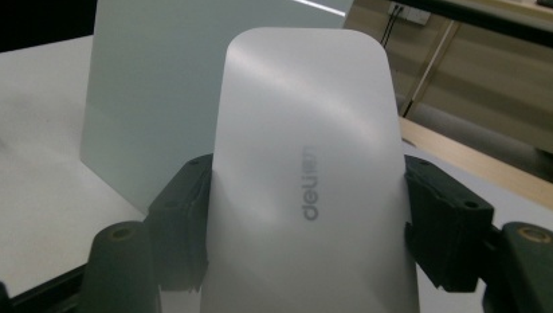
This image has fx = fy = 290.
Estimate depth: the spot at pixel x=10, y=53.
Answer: 45.1 centimeters.
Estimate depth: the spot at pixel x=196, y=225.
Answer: 7.7 centimeters.
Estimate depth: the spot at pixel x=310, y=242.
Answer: 8.0 centimeters.
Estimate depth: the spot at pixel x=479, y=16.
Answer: 91.1 centimeters.
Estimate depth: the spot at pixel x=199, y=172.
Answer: 8.7 centimeters.
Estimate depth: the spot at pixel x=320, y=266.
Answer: 7.9 centimeters.
